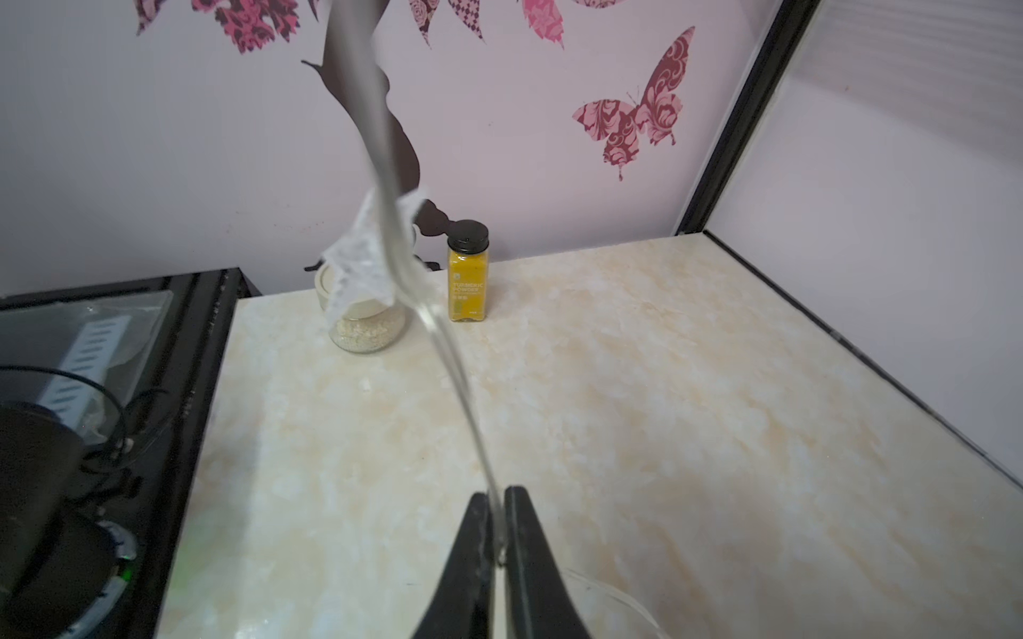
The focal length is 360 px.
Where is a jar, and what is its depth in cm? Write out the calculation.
Position in the image: (467, 234)
Endpoints: (448, 270), (487, 270)
Size in pixels = 487 - 448 = 39 px
Real size ≈ 4.3 cm
Depth = focal length × real size / size in pixels = 360 × 4.3 / 39 = 39.7 cm
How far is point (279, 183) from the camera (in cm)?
42.8
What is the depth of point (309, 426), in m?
0.325
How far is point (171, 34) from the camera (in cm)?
32.1
